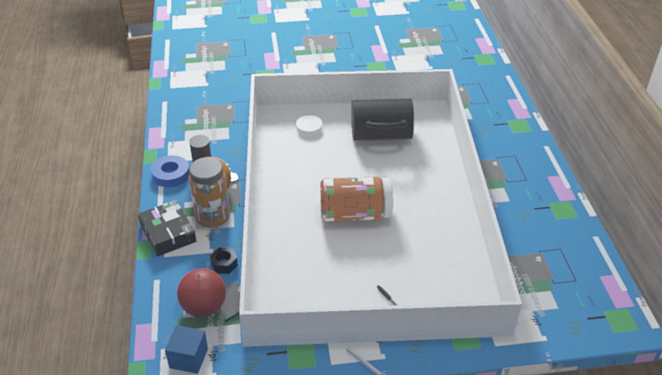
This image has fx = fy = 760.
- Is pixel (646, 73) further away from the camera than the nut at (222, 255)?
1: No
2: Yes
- 2
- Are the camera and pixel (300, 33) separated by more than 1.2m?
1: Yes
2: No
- 1
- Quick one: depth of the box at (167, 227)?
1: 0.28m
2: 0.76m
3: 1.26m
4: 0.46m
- 3
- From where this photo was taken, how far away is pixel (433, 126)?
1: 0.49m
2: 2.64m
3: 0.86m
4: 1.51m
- 4
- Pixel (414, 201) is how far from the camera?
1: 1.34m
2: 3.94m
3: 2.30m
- 1
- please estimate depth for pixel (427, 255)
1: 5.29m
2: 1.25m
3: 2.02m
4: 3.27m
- 2
